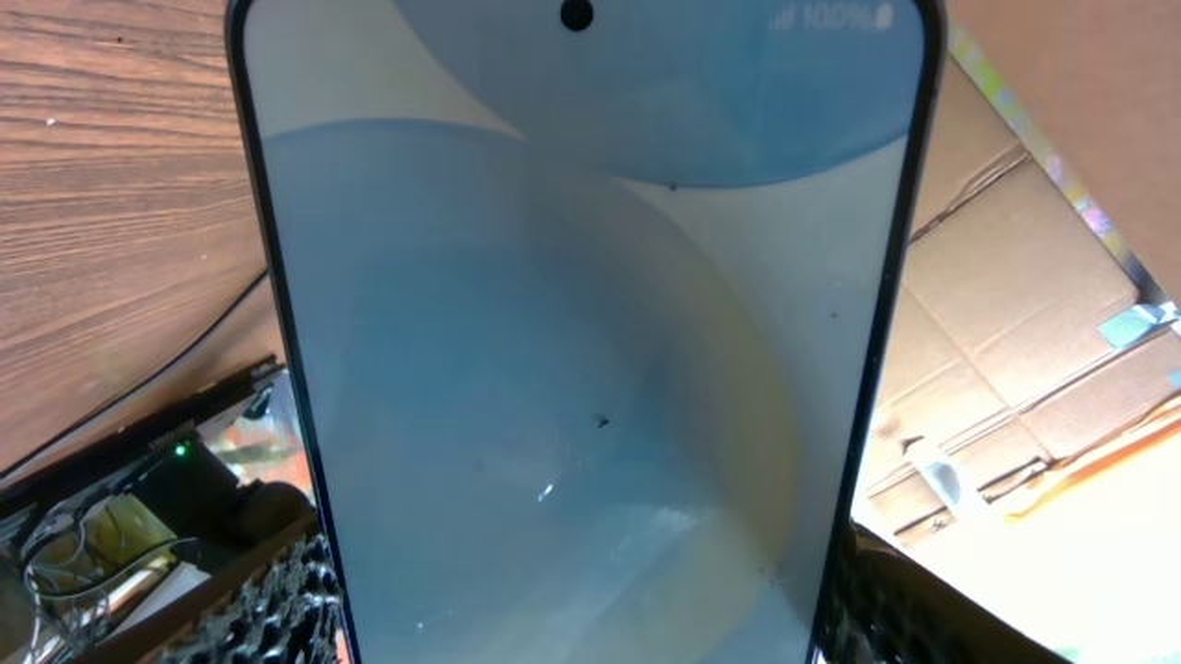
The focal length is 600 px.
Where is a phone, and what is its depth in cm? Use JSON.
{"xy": [584, 185], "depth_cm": 7.0}
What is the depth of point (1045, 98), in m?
0.659
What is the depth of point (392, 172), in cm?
6.9
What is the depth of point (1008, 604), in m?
0.983
